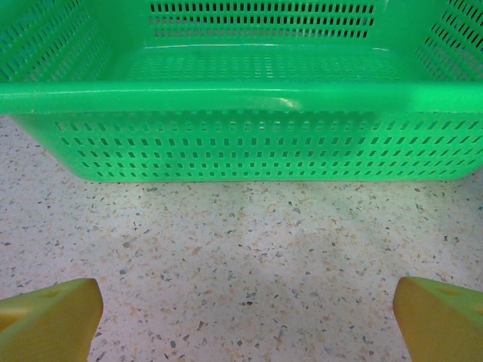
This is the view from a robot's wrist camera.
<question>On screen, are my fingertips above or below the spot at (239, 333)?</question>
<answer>The fingertips appear above the spot at (239, 333) in the picture.</answer>
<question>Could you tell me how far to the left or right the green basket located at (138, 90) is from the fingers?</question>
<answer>42 millimeters to the left, more or less.</answer>
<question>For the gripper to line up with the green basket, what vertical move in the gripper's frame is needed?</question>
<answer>Offset is 54 millimeters up.</answer>
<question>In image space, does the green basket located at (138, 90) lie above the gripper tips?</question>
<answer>Yes.</answer>
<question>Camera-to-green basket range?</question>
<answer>115 millimeters.</answer>
